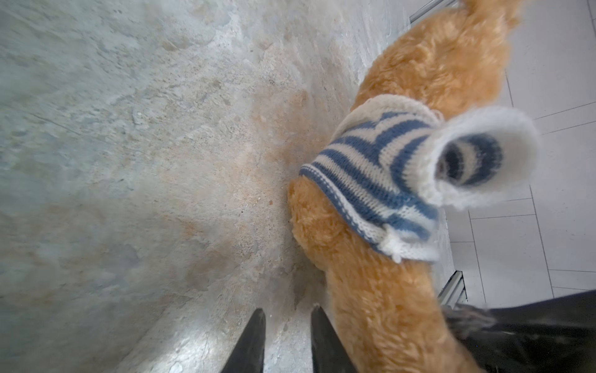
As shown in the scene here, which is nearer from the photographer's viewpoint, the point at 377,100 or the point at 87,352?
the point at 87,352

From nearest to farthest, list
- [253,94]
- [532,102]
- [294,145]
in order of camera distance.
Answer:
[253,94]
[294,145]
[532,102]

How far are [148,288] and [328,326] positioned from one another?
9.7 cm

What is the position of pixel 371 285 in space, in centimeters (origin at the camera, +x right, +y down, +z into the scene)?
(4.5, 4.4, 11.1)

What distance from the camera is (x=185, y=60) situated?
0.472 ft

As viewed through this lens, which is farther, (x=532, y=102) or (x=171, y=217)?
(x=532, y=102)

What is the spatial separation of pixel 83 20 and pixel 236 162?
0.105m

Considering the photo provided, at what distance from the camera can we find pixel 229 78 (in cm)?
16.6

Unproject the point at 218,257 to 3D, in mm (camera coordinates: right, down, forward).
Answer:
(-46, 37, 140)

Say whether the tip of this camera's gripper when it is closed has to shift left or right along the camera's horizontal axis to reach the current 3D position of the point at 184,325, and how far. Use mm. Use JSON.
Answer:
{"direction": "left", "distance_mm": 59}

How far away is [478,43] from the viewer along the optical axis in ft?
0.431

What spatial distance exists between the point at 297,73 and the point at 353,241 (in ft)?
0.605

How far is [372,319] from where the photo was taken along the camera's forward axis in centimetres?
10.7

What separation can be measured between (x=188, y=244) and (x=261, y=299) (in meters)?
0.068

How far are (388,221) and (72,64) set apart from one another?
174mm

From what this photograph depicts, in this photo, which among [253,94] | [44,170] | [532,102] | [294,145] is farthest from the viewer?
[532,102]

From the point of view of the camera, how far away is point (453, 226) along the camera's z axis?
61.7cm

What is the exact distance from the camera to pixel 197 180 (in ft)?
0.452

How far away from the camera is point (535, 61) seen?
0.495 meters

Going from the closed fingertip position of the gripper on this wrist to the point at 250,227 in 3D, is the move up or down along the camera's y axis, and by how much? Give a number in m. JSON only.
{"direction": "up", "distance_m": 0.030}

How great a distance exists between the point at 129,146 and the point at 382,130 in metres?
0.138

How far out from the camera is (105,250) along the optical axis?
0.103 m

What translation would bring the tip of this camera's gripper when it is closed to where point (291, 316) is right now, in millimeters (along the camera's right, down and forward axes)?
(5, 42, 80)

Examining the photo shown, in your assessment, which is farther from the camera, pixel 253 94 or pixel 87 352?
pixel 253 94

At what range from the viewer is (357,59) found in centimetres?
33.3

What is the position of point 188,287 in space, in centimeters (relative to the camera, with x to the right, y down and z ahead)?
(-5.9, 5.0, 12.5)

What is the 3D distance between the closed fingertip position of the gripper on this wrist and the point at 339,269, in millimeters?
46
